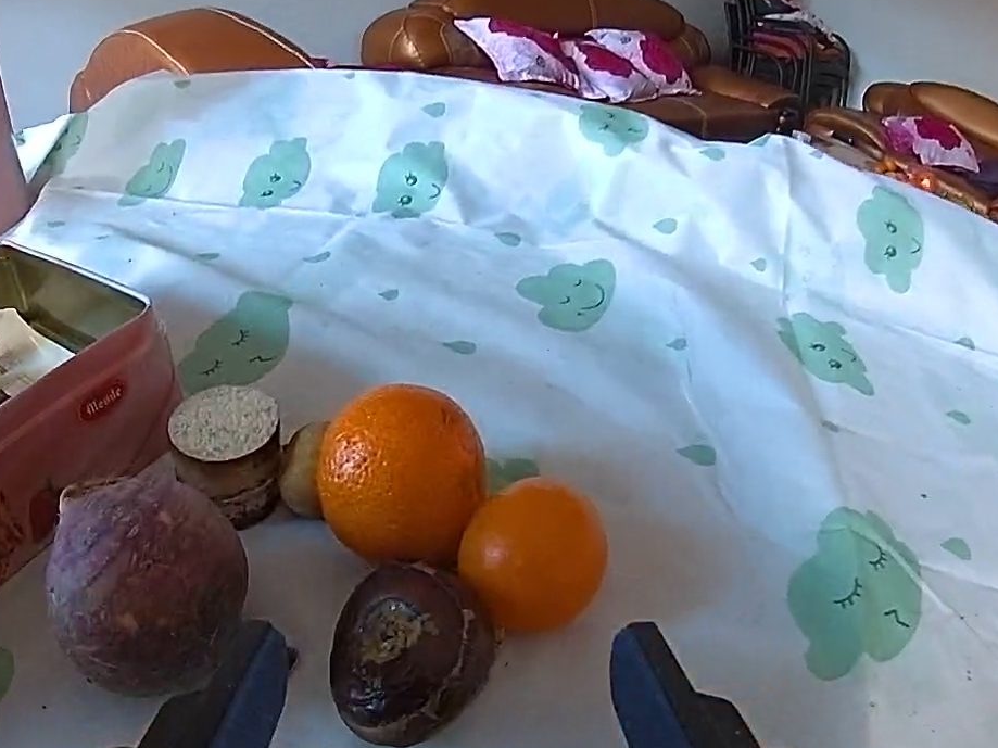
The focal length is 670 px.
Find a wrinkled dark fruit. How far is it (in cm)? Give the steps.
Location: (415, 643)
Edges: (384, 744), (437, 570)
Size in the image = sqrt((437 - 384)^2 + (744 - 570)^2) = 182 px
Actual size: about 3.9 cm
Depth = focal length * actual size / size in the image = 670 * 3.9 / 182 = 14.4 cm
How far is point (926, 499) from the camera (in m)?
0.20
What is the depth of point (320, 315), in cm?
26.7
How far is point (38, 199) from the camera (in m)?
0.40
